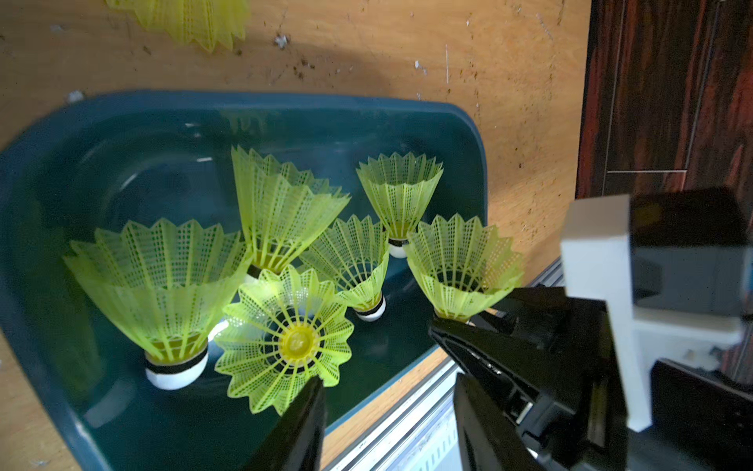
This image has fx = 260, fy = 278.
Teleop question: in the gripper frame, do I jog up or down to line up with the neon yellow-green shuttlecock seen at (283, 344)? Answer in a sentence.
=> For pointing at the neon yellow-green shuttlecock seen at (283, 344), the required vertical shift in the end effector's frame is down.
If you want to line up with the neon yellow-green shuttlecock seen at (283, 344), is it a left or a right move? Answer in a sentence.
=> The neon yellow-green shuttlecock seen at (283, 344) is positioned to the gripper's left.
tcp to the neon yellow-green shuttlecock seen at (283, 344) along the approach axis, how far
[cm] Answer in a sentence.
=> The forward distance from the fingertips along the tool axis to the neon yellow-green shuttlecock seen at (283, 344) is 5.0 cm.
